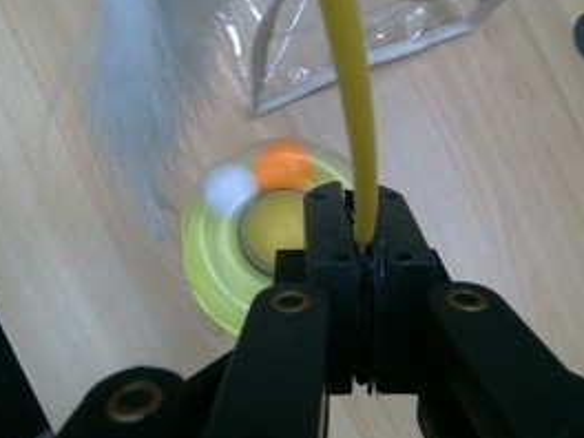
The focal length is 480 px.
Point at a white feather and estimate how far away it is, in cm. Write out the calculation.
Position in the image: (153, 29)
Endpoints: (89, 72), (221, 87)
Span in pixels = sqrt((221 - 89)**2 + (87 - 72)**2) = 133 px
Real span ~ 9.1 cm
Depth = focal length * real span / span in pixels = 480 * 9.1 / 133 = 32.8 cm
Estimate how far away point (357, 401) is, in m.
0.347
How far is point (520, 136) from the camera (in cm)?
39.5
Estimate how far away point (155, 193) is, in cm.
33.4
